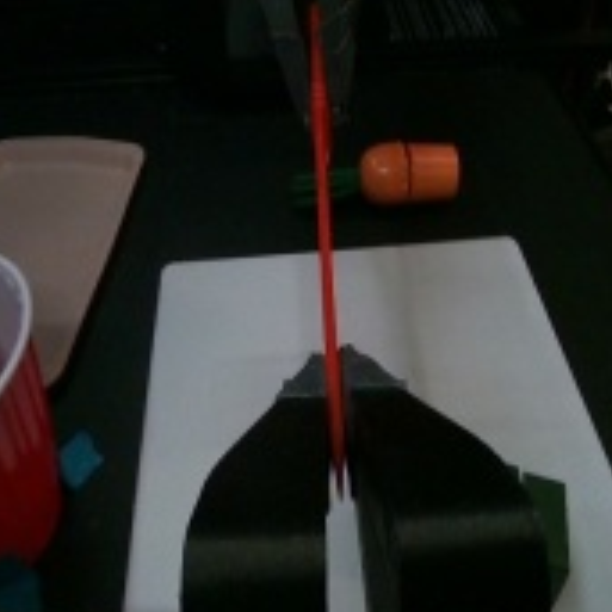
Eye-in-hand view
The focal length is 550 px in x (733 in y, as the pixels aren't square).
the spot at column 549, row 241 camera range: 42.3 cm
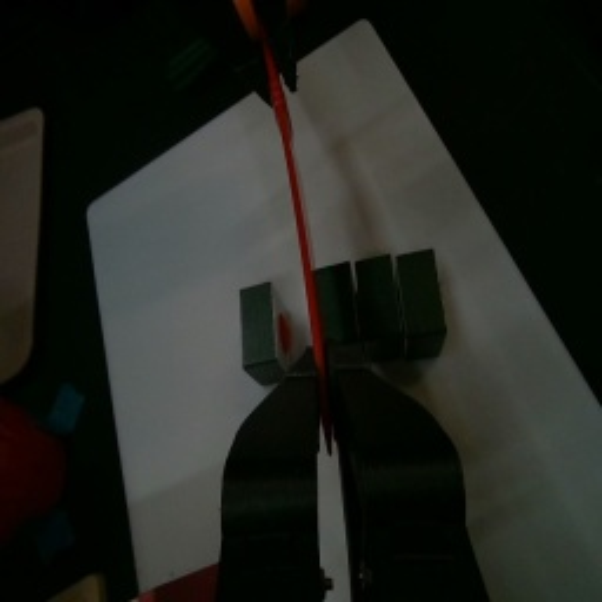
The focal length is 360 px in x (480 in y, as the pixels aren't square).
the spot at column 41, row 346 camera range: 27.9 cm
